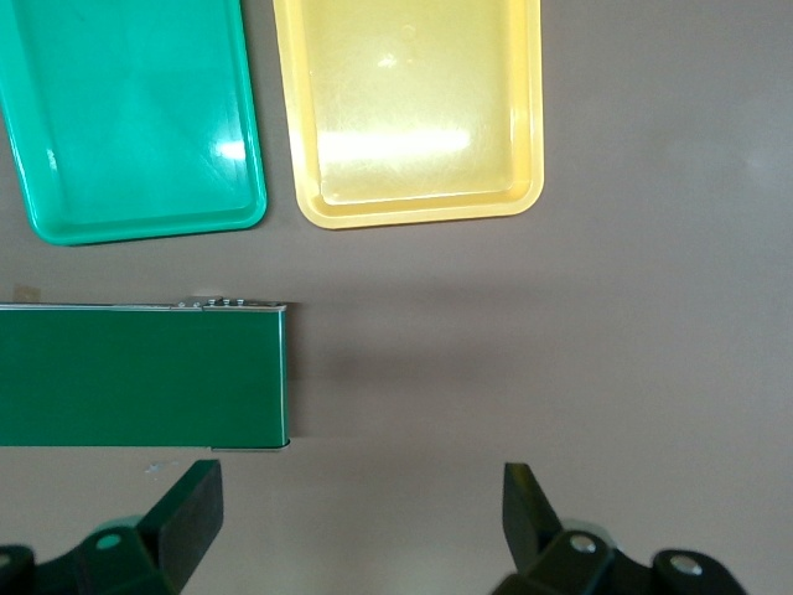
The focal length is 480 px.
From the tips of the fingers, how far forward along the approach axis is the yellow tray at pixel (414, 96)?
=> approx. 14.9 in
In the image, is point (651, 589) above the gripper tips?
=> no
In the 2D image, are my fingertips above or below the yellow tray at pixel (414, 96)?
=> below
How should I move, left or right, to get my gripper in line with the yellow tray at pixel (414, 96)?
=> right
